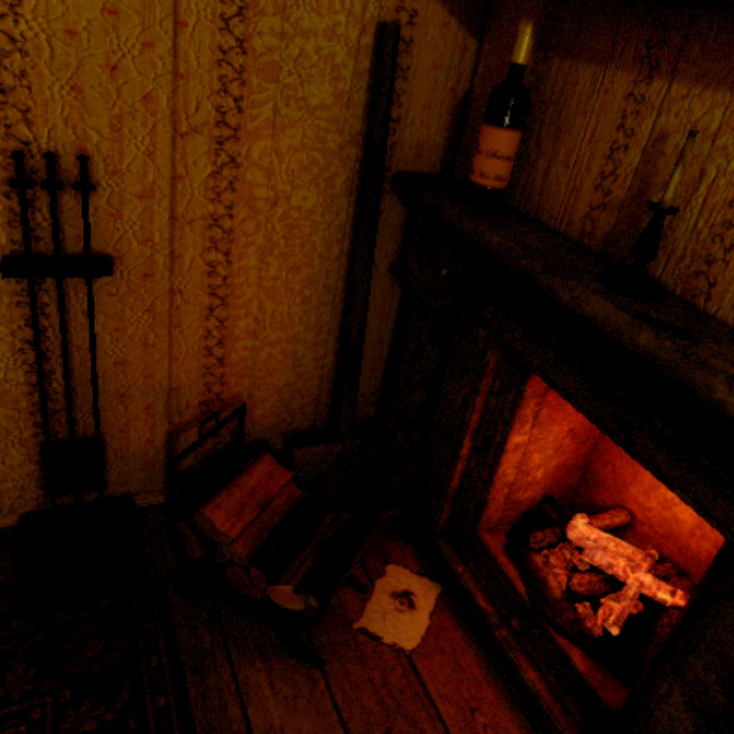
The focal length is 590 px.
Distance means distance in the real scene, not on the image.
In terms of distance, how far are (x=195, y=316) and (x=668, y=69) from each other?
1392mm

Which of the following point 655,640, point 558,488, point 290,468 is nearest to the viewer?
point 655,640

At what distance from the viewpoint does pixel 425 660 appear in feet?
5.94

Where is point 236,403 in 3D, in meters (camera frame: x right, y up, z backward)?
(-0.45, -0.12, -2.06)

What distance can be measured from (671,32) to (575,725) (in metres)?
1.71

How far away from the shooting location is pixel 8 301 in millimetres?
1571

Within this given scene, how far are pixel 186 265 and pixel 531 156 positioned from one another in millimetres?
1020

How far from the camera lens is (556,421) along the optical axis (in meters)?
1.96

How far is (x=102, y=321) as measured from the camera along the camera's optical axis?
1.71 m

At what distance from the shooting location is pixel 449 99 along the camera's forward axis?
177cm

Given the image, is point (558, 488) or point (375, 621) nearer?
point (375, 621)

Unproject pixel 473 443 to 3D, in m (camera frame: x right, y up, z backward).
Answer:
(0.35, -0.24, -1.93)

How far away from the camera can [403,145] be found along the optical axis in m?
1.79

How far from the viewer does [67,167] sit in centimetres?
145

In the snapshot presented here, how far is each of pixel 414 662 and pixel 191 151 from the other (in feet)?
5.18

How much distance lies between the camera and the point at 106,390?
6.00 feet

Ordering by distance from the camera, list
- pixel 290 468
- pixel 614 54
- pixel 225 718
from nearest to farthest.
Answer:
pixel 614 54, pixel 225 718, pixel 290 468

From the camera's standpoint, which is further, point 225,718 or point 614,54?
point 225,718

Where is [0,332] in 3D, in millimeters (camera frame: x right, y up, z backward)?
(-974, 98, -1607)

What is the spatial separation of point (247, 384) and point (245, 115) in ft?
2.87

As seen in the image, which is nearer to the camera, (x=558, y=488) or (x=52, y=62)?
(x=52, y=62)

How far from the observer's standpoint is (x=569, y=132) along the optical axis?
56.9 inches

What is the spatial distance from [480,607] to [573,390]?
0.84 meters
